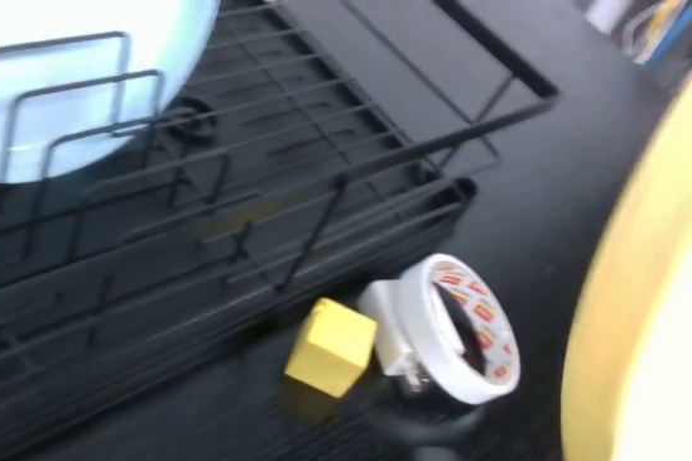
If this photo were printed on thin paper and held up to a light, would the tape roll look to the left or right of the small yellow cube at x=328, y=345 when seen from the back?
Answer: left
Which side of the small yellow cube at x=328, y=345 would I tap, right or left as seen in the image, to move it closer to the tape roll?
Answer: left
